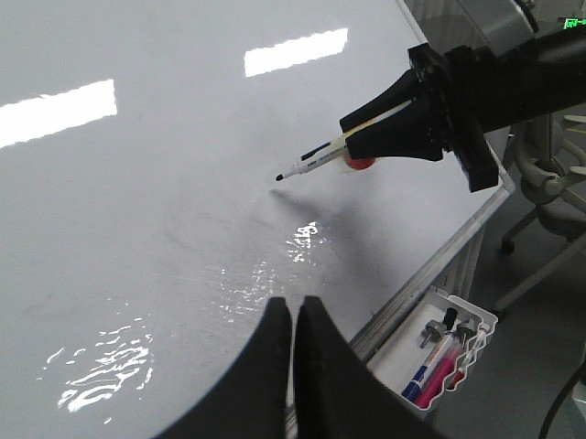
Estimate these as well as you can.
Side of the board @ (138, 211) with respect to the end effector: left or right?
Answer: My answer: left.
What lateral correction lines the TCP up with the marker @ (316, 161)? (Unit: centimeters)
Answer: About 2.3 cm to the right, I think.
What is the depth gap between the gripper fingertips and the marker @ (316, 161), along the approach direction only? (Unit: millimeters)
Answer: Approx. 267 mm.
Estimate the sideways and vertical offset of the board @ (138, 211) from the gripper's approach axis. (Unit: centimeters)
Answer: It's 10.7 cm to the left and 4.8 cm down.
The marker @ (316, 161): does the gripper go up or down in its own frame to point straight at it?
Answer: Move the gripper down.
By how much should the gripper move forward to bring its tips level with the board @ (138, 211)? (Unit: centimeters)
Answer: Roughly 20.4 cm.
